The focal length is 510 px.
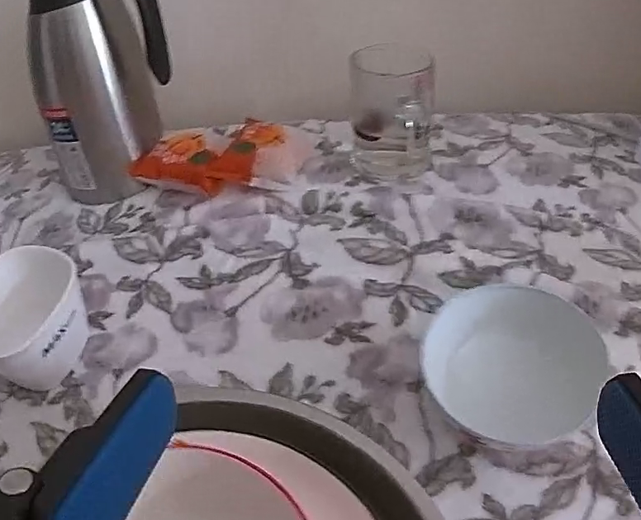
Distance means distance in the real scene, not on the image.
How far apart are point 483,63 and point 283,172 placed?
29.2 cm

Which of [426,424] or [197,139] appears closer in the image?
[426,424]

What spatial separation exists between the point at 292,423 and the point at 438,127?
41.3 centimetres

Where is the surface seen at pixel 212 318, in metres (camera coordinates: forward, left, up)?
(0.389, 0.084, -0.046)

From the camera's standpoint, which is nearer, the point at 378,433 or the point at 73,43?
the point at 378,433

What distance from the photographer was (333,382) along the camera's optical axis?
1.112ft

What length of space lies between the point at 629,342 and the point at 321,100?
17.58 inches

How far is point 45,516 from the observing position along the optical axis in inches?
2.51

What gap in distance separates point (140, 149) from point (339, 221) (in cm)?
22.7

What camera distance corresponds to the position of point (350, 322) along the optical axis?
14.74 inches

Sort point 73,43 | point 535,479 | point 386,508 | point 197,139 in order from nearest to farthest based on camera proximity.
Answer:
point 386,508 < point 535,479 < point 73,43 < point 197,139

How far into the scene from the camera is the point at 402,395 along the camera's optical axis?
0.325m

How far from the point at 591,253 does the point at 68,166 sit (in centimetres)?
51.8

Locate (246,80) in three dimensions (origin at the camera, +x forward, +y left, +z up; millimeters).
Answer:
(590, 94, 216)

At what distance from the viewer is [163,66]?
435 mm

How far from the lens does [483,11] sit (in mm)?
522

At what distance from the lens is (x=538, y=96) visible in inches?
23.09

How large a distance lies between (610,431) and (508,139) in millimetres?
495

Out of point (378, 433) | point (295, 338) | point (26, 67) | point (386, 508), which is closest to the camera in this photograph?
point (386, 508)

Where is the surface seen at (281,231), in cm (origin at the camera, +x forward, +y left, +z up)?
(44.9, 3.5, 2.5)

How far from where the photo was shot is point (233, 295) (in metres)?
0.405

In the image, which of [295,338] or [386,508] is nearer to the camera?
[386,508]

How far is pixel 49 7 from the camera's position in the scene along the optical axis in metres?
0.387
